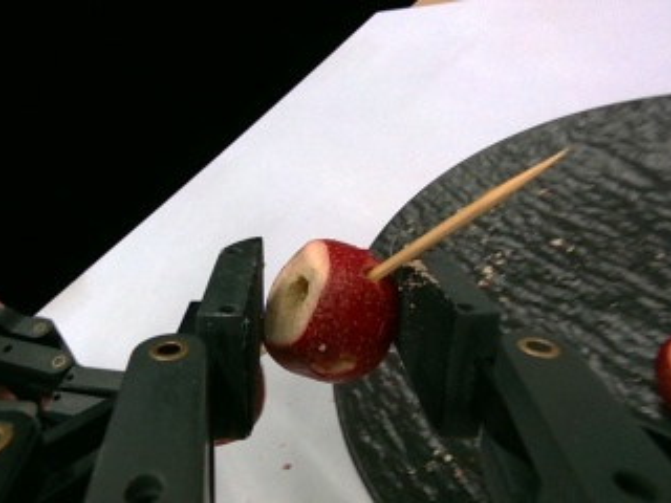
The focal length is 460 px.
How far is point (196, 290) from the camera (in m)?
0.34
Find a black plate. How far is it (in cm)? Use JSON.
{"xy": [604, 256], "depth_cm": 17.3}
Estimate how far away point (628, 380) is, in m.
0.14
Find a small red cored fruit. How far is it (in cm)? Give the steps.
Pixel: (330, 317)
Opposite edges: (313, 378), (351, 245)
Apparent size = sqrt((351 - 313)^2 + (378 - 245)^2) = 138 px
True size ≈ 2.8 cm
Depth = focal length * true size / apparent size = 460 * 2.8 / 138 = 9.3 cm
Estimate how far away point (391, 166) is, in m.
0.31
